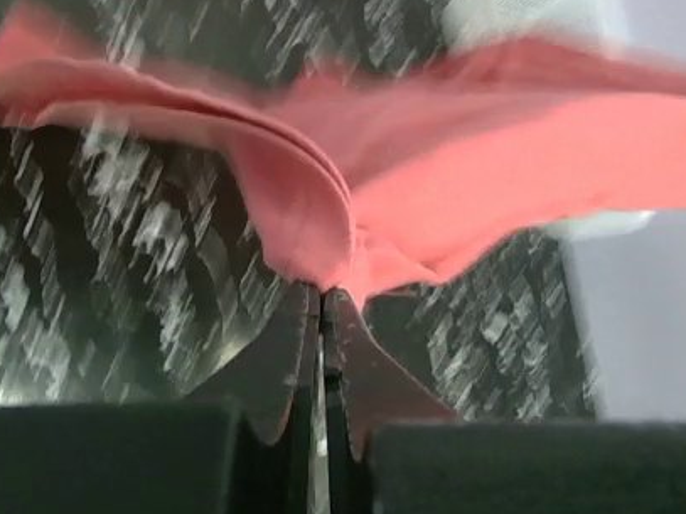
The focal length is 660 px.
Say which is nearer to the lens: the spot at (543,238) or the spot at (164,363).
the spot at (164,363)
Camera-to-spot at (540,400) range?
approximately 81.4cm
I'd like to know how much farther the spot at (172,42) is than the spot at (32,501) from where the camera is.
approximately 53.5cm
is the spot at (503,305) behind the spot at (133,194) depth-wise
yes
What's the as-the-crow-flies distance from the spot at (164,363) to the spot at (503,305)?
approximately 43.1cm
